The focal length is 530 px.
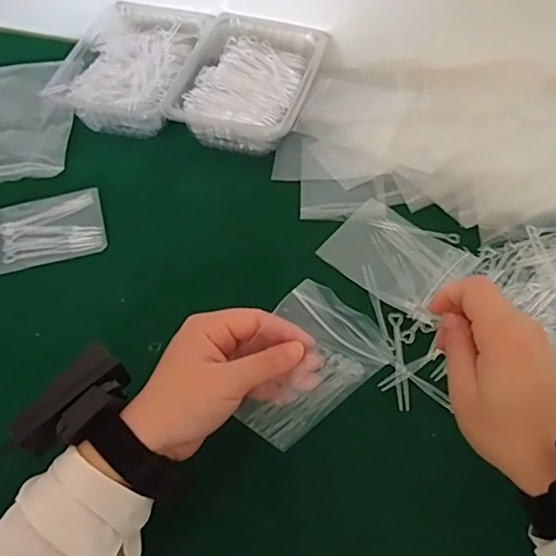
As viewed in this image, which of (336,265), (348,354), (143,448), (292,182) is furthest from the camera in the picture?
(292,182)

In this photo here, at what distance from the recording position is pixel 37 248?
502 millimetres

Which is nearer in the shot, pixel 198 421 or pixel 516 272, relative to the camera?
pixel 198 421

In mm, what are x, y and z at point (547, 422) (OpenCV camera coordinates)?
(145, 78, 274)

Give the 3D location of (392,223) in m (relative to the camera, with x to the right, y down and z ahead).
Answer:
(0.107, -0.051, 0.495)

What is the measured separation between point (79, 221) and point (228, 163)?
156 millimetres

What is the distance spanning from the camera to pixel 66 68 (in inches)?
23.05

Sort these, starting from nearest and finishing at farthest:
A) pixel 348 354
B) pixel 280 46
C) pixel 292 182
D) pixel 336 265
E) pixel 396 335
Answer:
pixel 348 354 → pixel 396 335 → pixel 336 265 → pixel 292 182 → pixel 280 46

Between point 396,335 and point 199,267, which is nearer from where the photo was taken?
point 396,335

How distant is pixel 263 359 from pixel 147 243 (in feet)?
0.72

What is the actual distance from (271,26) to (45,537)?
54.0 centimetres

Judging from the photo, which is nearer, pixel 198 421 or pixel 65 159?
pixel 198 421

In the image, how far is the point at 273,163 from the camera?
1.832 ft

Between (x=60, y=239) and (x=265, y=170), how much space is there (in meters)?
0.21

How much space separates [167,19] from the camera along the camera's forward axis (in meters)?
0.63

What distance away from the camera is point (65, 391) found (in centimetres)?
31.6

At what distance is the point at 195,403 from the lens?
315 mm

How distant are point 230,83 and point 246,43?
0.227 feet

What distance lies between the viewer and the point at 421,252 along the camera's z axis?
473 millimetres

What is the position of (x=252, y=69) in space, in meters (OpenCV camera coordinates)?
(-0.025, -0.216, 0.573)

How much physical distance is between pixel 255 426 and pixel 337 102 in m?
0.37

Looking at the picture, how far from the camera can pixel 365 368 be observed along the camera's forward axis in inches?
13.41

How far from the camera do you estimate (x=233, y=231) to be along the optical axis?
0.51m
